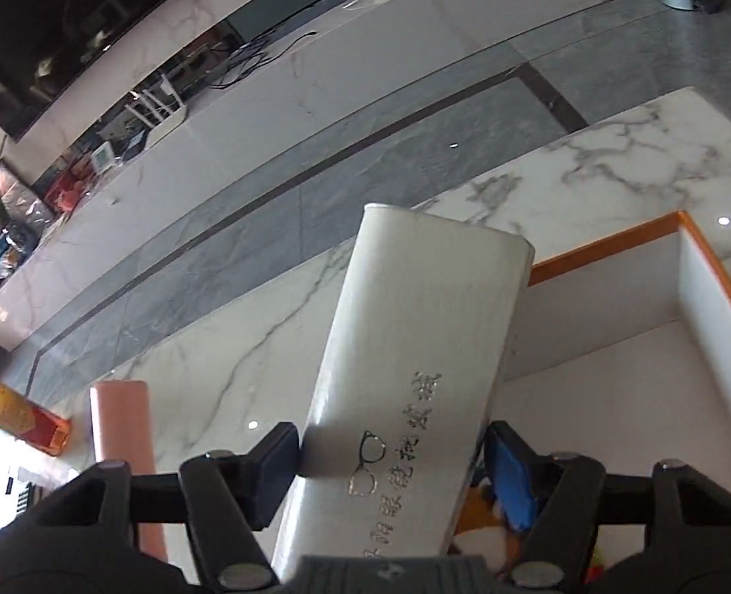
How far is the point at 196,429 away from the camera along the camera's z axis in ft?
1.641

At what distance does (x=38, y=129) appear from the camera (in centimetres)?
167.5

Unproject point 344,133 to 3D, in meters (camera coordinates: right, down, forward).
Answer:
(-0.074, -0.543, 1.588)

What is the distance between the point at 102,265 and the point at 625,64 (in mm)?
2085

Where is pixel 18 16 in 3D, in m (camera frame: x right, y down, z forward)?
(-1.262, -1.014, 1.239)

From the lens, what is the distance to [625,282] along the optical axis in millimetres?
283

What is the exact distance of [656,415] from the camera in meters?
0.283

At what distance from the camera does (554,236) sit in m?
0.412

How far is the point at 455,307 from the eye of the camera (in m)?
0.116

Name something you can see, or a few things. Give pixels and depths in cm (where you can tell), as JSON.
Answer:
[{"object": "white glasses case", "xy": [420, 344]}, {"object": "orange-rimmed cardboard box", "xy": [607, 243], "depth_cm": 26.0}]

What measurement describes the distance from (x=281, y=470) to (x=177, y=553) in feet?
1.313

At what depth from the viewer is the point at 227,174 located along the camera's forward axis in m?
1.745

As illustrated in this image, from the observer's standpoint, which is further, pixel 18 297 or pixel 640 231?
pixel 18 297

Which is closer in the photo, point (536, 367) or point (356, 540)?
point (356, 540)

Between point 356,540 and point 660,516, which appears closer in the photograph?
point 660,516

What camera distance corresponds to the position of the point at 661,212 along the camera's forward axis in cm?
36.7

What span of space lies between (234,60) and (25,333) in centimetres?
173.7

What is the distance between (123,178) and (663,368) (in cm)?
184.0
